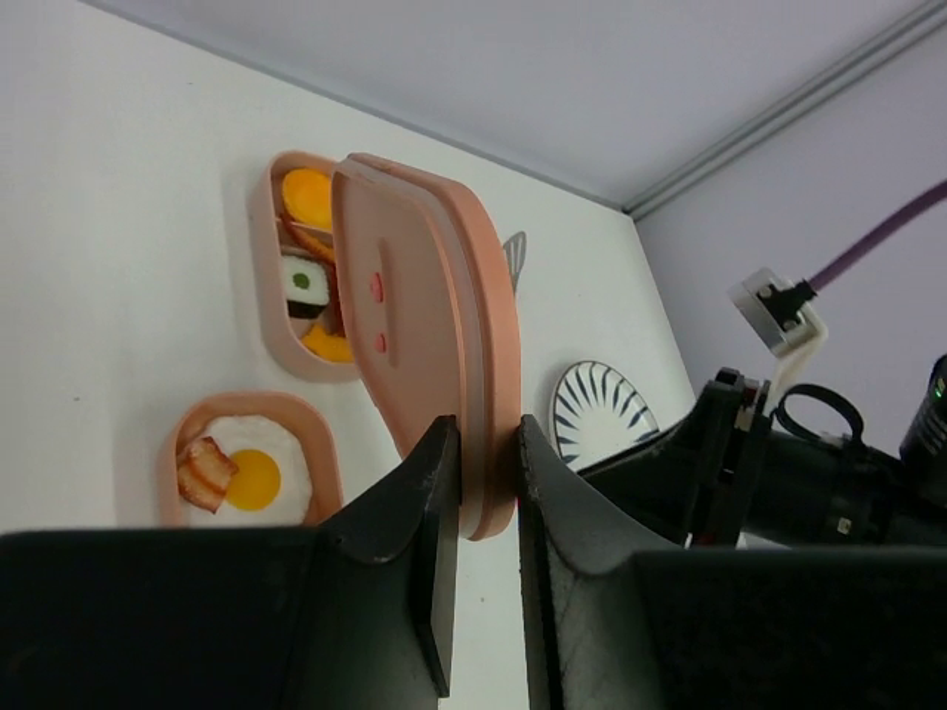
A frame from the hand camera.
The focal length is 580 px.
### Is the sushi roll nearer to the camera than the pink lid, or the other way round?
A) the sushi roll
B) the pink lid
B

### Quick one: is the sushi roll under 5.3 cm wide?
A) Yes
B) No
A

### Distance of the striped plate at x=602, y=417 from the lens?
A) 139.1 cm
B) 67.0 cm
B

